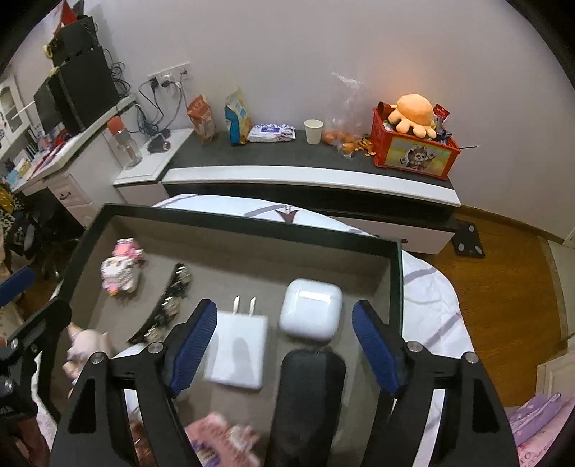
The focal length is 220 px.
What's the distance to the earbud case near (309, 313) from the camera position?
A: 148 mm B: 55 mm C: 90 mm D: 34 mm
A

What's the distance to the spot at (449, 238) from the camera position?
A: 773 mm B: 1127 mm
A

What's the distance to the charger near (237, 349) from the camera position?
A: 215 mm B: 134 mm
B

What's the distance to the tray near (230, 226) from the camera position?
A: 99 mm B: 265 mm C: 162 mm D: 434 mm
C

